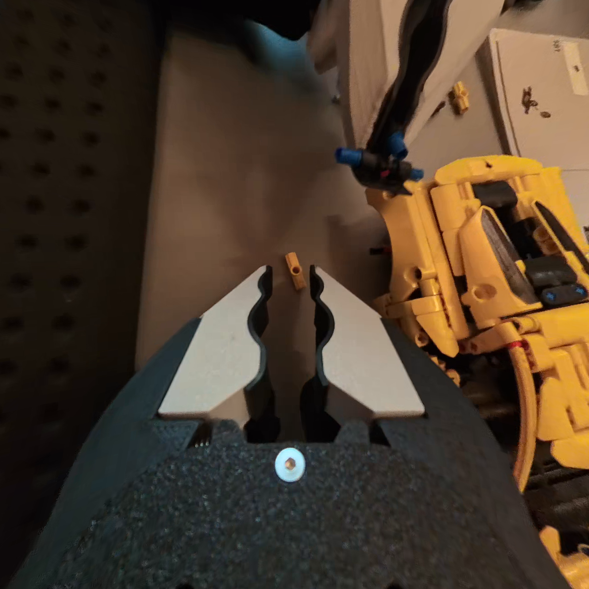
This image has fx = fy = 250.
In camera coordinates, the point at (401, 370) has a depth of 7 cm.
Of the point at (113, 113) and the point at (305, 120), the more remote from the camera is the point at (305, 120).
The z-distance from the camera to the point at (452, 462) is 5 cm.
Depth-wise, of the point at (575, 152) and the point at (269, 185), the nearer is the point at (269, 185).
